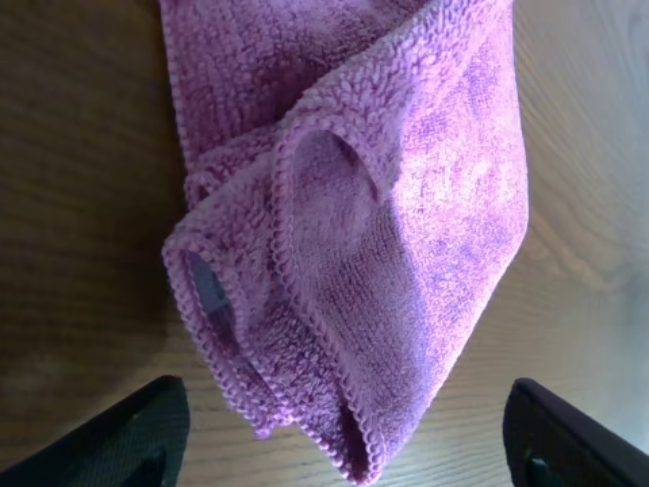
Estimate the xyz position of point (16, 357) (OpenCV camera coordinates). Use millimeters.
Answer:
(-63, 24, 92)

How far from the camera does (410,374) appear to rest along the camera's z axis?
121 mm

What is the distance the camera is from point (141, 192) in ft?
0.351

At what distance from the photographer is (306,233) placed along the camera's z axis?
9.9 centimetres

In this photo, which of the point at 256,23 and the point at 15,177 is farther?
the point at 256,23

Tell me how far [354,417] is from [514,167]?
0.403ft

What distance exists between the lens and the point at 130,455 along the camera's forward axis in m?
0.074

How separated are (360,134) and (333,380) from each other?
2.21 inches

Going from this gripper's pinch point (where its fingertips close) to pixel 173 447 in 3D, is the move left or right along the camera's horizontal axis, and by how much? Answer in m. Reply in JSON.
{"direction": "left", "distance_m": 0.034}

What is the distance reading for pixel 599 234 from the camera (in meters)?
0.383

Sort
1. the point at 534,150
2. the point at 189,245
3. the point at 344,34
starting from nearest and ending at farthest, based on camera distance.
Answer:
the point at 189,245 → the point at 344,34 → the point at 534,150

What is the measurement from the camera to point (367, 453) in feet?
0.348

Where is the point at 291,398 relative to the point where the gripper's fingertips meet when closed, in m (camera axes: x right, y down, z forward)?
(-0.010, 0.001, 0.003)

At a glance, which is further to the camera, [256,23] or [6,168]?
[256,23]

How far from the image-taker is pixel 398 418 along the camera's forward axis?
114 millimetres

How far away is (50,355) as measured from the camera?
0.097 m

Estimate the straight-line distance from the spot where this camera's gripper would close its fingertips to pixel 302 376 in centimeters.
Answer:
1.0

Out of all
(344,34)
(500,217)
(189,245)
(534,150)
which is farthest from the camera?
(534,150)

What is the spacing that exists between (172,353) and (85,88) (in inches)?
2.61

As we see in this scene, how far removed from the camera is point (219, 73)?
4.43 inches

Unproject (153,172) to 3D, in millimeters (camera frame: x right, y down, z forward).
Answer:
(-42, -17, 109)

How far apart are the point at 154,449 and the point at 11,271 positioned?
0.152 ft

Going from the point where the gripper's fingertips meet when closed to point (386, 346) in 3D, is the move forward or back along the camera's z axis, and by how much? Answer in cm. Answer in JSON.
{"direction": "forward", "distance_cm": 2.1}

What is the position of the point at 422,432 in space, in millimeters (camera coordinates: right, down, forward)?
(46, 88, 201)

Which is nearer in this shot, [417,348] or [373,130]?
[373,130]

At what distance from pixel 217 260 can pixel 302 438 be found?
0.090m
